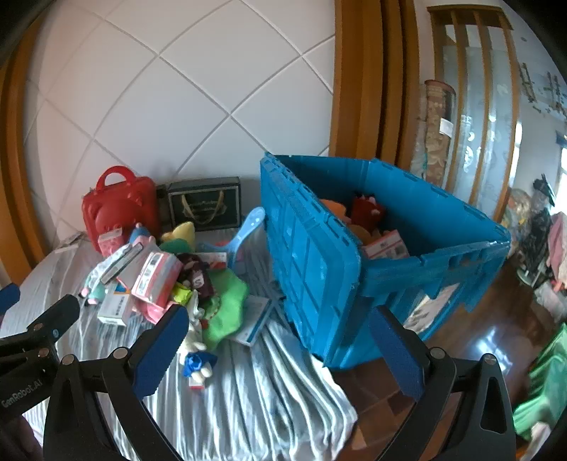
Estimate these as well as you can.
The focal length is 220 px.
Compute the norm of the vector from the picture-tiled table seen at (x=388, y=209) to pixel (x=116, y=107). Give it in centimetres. Not visible.
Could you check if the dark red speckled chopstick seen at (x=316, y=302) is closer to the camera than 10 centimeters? Not in the image.
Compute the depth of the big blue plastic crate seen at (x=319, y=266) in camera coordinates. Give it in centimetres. 21.7
